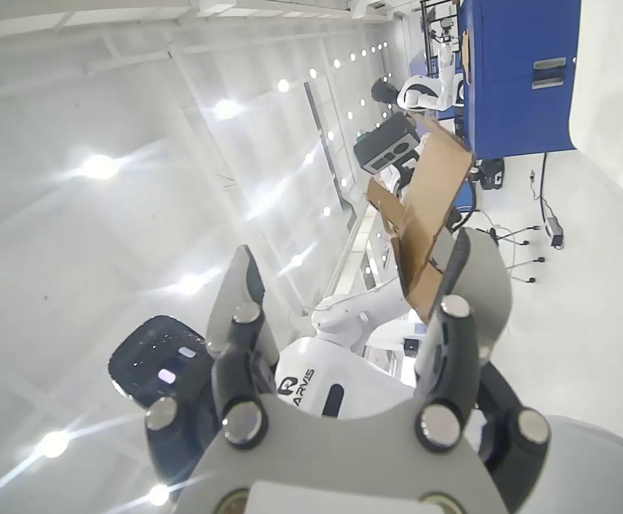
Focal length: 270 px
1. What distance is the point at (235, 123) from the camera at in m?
Approximately 4.69 metres.
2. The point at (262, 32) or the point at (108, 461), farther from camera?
The farther one is the point at (262, 32).
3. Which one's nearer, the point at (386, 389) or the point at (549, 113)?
The point at (386, 389), by the look of it.
